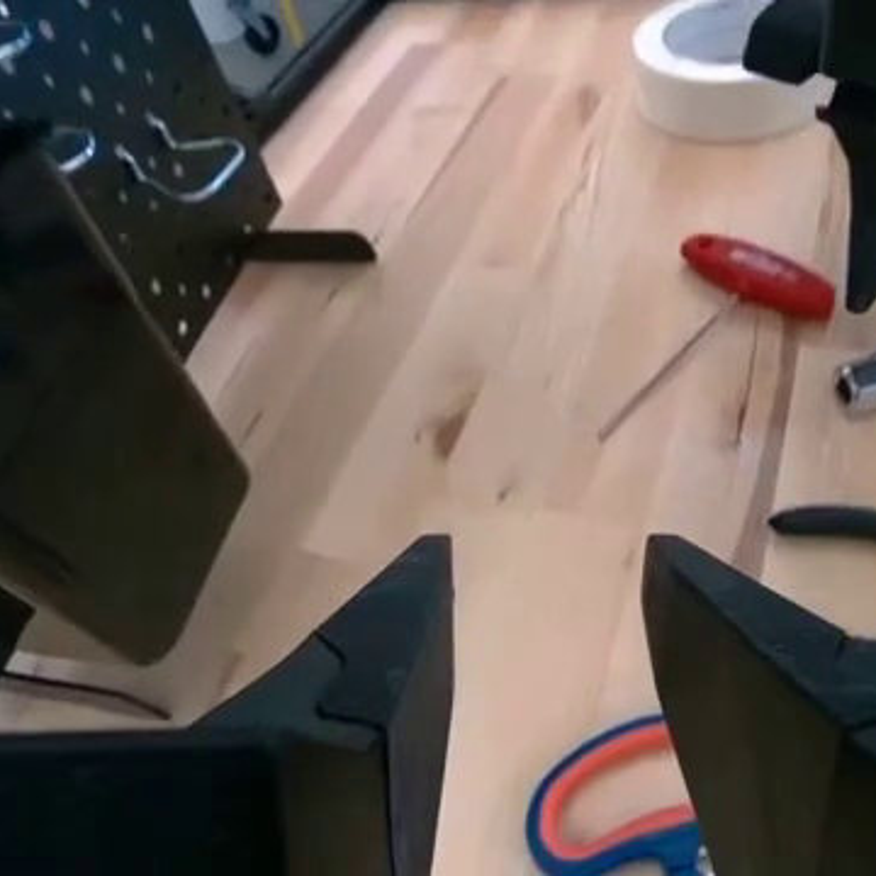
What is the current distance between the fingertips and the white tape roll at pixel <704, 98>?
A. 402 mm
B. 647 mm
A.

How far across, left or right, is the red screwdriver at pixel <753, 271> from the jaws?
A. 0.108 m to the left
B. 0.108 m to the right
B.

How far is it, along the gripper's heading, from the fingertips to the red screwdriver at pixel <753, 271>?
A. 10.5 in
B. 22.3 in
A.

